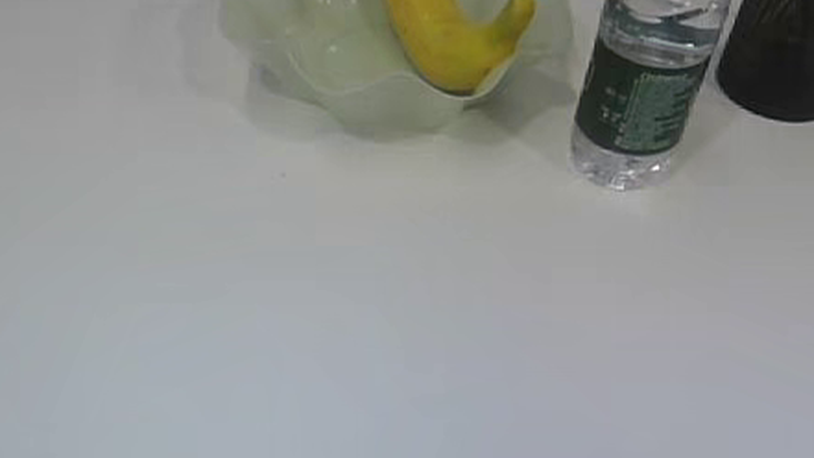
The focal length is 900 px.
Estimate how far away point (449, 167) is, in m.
0.53
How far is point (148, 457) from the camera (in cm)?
39.4
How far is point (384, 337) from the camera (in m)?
0.44
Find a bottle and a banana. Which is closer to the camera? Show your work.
Bottle: pixel (667, 0), depth ≈ 43.6 cm
Banana: pixel (454, 52), depth ≈ 53.0 cm
Compare the depths: 43.6 < 53.0
Closer: bottle
